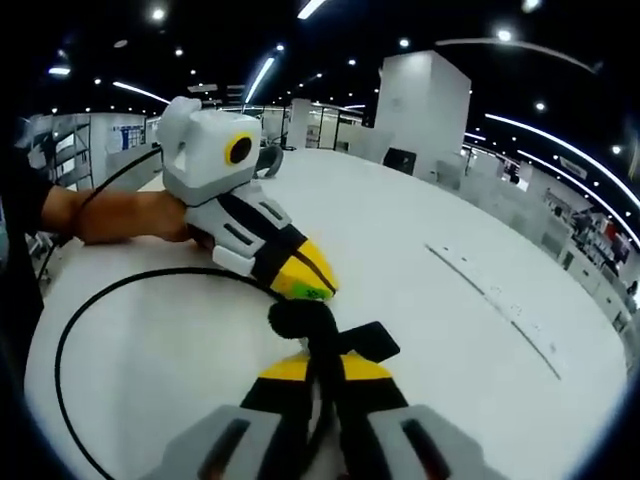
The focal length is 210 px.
The depth at the spot at x=439, y=129 is 212 centimetres.
As far as I can tell, the worktop at x=450, y=340 is 15 centimetres from the camera.
From the camera's viewpoint, the farther of the spot at x=410, y=200 and the spot at x=441, y=135 is the spot at x=441, y=135.
The spot at x=330, y=420 has a depth from the camera of 9 centimetres.
The 3D distance between the worktop at x=450, y=340 and the spot at x=463, y=193 comes to 230 centimetres.
